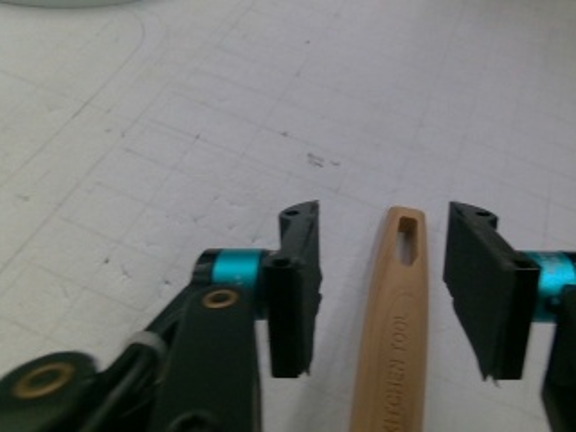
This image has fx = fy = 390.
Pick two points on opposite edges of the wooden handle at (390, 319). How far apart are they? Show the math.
Real size ~ 2.1 cm
Endpoints: (365, 318), (426, 322)
Apparent size = sqrt((426 - 365)**2 + (322 - 318)**2) = 61 px
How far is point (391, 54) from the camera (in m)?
0.23
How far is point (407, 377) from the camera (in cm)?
12.2
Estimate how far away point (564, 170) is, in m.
0.20
